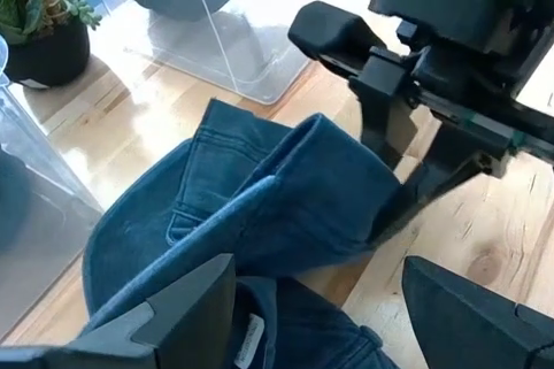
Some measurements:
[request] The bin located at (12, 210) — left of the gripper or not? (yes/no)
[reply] Yes
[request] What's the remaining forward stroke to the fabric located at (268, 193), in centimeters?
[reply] 5.9 centimeters
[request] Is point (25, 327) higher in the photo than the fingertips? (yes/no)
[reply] No
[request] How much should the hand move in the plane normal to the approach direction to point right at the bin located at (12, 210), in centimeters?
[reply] Left by 20.6 centimeters; down by 3.3 centimeters
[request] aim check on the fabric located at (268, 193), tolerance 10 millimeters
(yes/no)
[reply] No
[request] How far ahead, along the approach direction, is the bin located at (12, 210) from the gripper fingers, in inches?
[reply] 5.7 inches
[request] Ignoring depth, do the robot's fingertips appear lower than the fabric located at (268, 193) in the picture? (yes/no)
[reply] Yes
